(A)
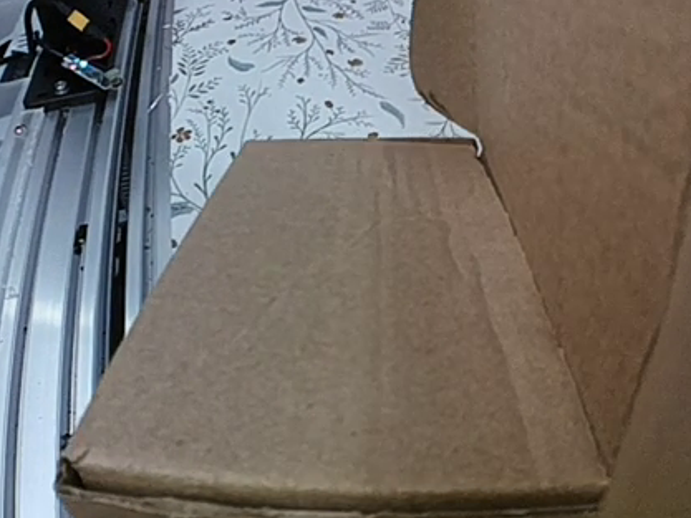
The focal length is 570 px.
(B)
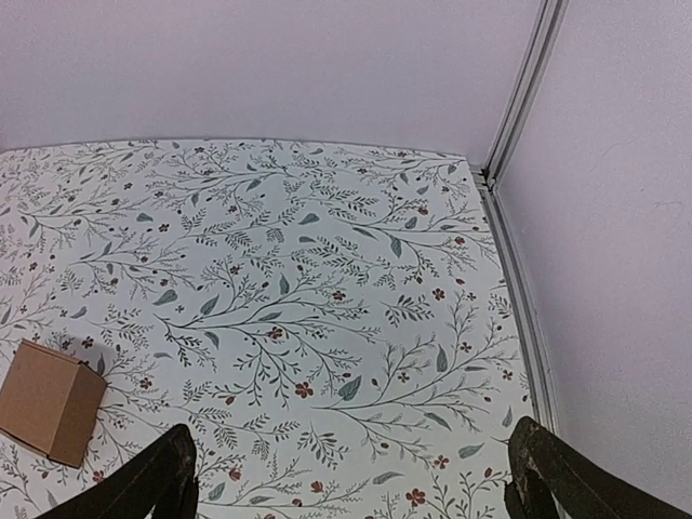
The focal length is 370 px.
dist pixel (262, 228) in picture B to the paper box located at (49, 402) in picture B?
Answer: 35 cm
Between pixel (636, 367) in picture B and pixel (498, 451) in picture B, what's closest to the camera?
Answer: pixel (636, 367) in picture B
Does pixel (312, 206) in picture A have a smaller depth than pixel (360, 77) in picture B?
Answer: yes
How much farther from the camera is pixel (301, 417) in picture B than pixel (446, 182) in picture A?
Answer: 24 cm
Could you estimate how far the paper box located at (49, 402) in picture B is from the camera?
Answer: 27 cm
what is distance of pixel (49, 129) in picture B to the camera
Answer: 60 cm
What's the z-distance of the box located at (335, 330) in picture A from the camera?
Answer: 7 cm
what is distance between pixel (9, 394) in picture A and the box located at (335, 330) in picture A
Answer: 25 cm
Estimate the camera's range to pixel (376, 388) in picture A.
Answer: 6 cm
